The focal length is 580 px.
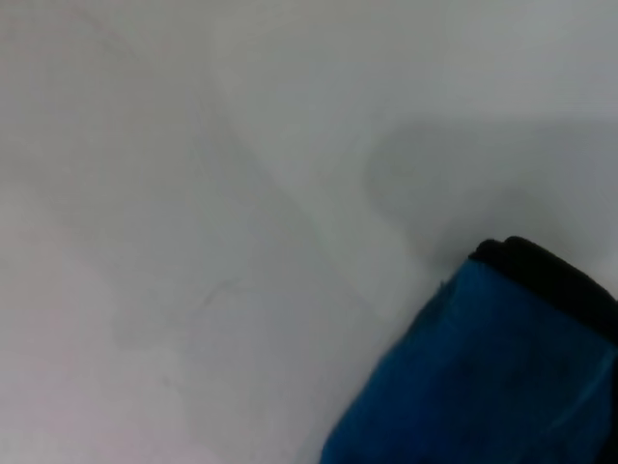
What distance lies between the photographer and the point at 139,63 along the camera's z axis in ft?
0.658

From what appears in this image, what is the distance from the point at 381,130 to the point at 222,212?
0.065 metres

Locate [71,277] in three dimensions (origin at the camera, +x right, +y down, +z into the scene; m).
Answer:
(-0.077, 0.014, 0.186)

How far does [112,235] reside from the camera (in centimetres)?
19.0

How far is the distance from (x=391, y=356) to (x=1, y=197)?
0.446 feet

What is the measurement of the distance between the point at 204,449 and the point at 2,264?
0.279 ft

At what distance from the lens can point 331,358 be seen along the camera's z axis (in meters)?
0.197

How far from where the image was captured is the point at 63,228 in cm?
18.8

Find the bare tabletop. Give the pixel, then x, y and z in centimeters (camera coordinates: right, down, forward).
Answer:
[194, 243], at (-4.0, 0.3, 19.5)

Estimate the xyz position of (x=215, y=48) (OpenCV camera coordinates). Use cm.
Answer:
(-3.5, -6.5, 20.6)

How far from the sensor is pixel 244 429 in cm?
18.8

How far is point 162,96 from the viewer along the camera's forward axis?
20.0cm

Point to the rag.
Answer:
[492, 377]

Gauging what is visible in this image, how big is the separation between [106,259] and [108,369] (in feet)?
0.113

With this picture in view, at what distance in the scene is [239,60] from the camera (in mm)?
207

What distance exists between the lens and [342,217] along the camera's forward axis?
0.205 meters
